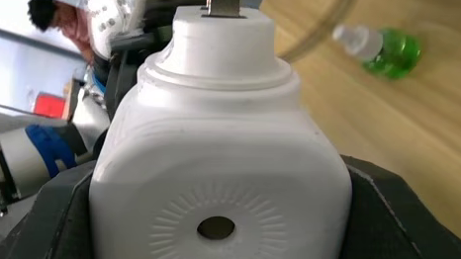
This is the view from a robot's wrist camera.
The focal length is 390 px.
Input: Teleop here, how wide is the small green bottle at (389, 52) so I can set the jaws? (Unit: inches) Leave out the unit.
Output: 1.5
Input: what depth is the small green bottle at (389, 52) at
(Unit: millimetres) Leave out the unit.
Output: 343
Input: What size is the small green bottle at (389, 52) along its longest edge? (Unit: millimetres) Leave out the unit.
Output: 82
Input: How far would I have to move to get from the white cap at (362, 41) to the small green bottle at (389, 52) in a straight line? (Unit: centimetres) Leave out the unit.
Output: 2.9
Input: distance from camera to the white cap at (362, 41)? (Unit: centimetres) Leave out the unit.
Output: 33.8
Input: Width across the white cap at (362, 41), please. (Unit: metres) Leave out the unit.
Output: 0.027
